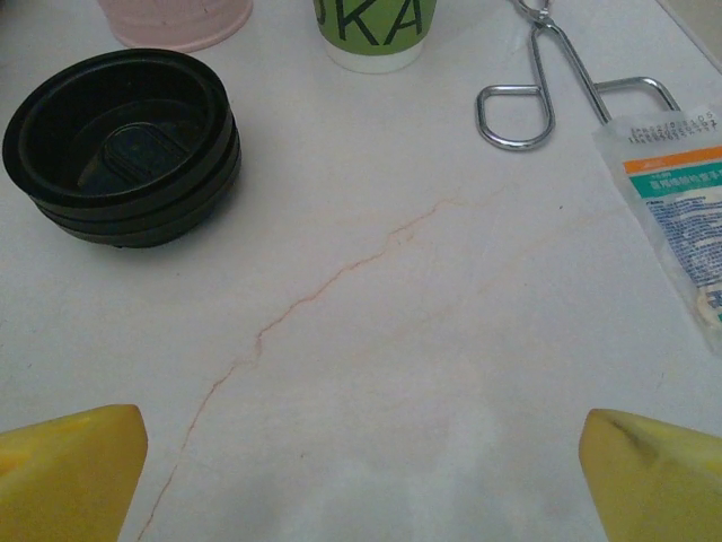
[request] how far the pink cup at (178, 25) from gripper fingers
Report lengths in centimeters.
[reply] 25.8 centimeters
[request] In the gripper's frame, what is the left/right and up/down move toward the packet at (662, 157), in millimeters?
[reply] Right 147 millimeters, up 25 millimeters
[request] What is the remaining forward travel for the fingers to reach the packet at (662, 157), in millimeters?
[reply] 152 millimeters
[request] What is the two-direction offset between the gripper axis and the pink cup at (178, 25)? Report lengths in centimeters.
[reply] Left 10.7 centimeters, up 8.5 centimeters
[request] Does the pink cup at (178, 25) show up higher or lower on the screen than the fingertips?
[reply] Higher
